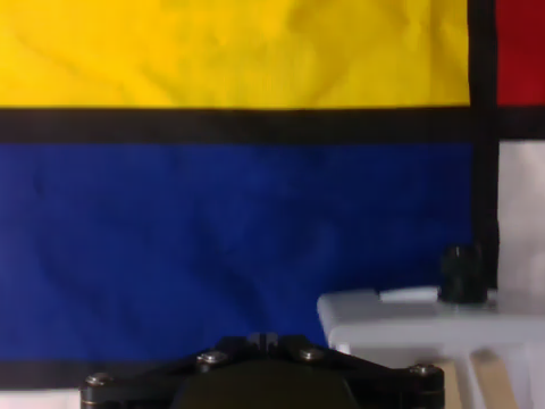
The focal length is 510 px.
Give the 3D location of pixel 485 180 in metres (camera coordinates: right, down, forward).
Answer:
(0.156, -0.018, 0.377)

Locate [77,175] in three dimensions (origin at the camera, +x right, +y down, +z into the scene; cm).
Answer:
(-14.3, -2.1, 37.7)

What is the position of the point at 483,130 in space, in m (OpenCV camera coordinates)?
(0.153, -0.054, 0.374)

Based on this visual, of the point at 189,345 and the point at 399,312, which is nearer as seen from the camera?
the point at 399,312

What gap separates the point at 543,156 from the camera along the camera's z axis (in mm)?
375

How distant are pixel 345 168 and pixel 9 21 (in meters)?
0.264

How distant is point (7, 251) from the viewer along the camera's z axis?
38.2 centimetres

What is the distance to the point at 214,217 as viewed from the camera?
0.379 metres

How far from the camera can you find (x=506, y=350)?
1.250ft

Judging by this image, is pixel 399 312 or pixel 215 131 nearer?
pixel 399 312

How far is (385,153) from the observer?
1.232 ft

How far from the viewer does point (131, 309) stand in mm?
384

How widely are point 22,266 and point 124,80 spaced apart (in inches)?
6.19

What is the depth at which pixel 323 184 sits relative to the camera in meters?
0.377

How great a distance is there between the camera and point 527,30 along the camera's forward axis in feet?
1.206

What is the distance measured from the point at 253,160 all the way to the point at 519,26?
0.698 feet

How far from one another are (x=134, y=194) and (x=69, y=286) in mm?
84

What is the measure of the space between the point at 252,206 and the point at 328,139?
0.244 ft

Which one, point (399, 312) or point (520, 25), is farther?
point (520, 25)

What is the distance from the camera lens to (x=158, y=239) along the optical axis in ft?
1.248

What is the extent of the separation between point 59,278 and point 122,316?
5.4 centimetres
